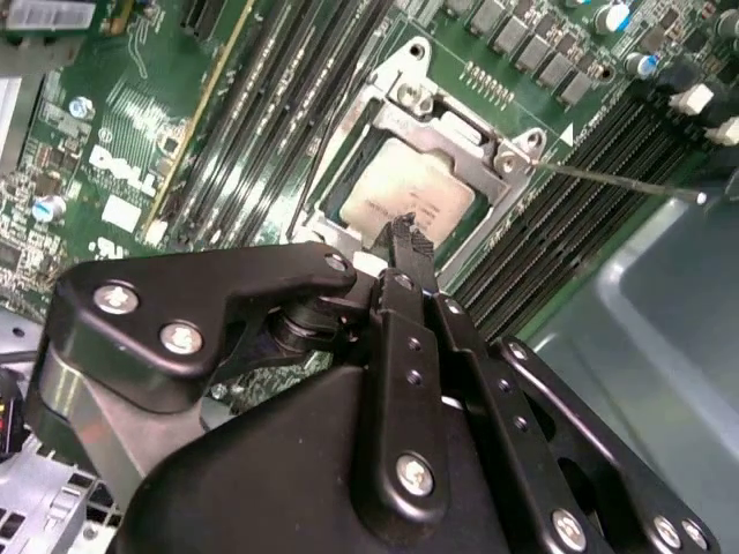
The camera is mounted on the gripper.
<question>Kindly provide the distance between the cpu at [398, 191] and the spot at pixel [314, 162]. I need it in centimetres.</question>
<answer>roughly 3.5 centimetres</answer>
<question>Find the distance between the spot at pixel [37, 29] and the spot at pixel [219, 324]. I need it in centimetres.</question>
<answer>roughly 9.5 centimetres</answer>
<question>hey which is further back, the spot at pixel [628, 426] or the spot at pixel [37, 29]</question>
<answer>the spot at pixel [628, 426]</answer>
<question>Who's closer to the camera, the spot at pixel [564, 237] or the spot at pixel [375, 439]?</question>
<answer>the spot at pixel [375, 439]</answer>
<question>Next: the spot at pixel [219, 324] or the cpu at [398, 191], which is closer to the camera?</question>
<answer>the spot at pixel [219, 324]</answer>
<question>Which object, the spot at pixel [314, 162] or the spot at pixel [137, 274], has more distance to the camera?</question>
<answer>the spot at pixel [314, 162]</answer>
